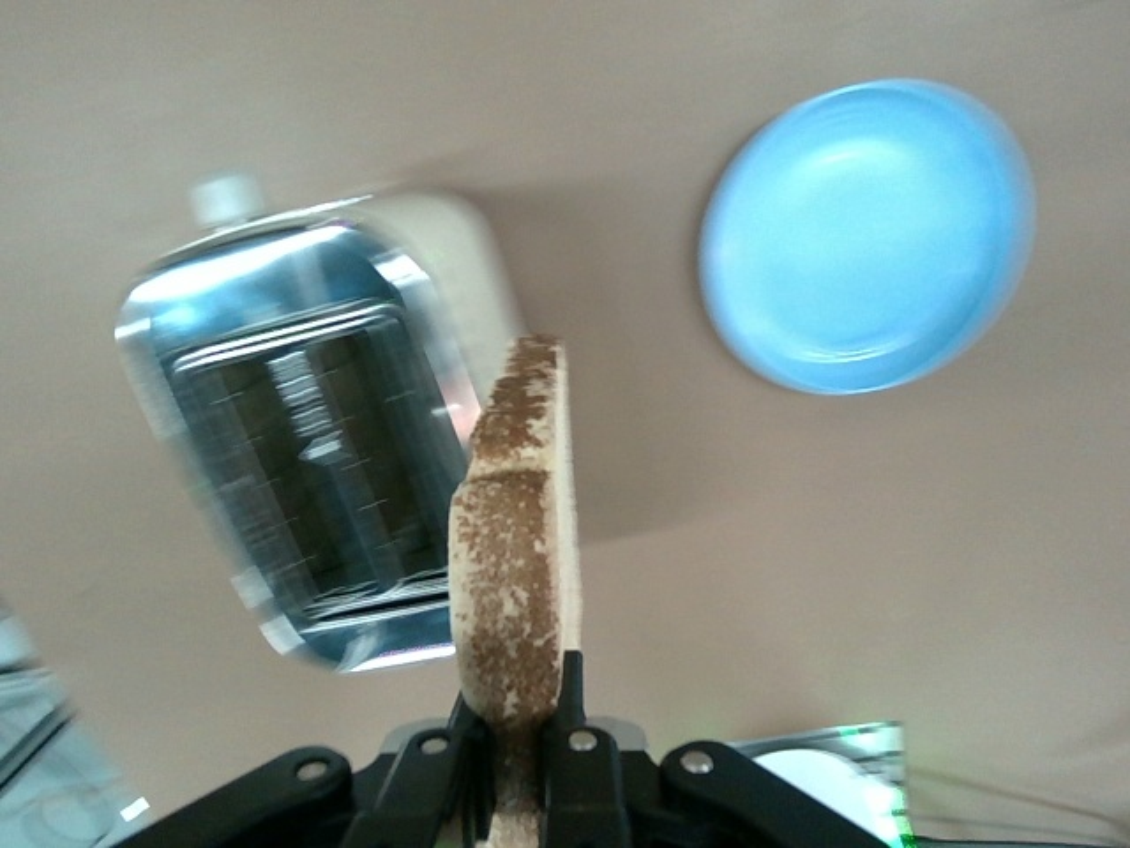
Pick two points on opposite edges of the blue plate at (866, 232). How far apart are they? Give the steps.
Physical size ≈ 20.1 cm
Edges: (837, 89), (896, 386)
Apparent size = √((896 - 837)² + (386 - 89)²) = 303 px
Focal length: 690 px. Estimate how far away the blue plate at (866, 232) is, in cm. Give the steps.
Depth = focal length · physical size / apparent size = 690 · 20.1 / 303 = 45.8 cm
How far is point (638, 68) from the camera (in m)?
0.431
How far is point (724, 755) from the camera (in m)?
0.112
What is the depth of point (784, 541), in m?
0.558
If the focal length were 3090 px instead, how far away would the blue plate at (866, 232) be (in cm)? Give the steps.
Depth = focal length · physical size / apparent size = 3090 · 20.1 / 303 = 205.0 cm
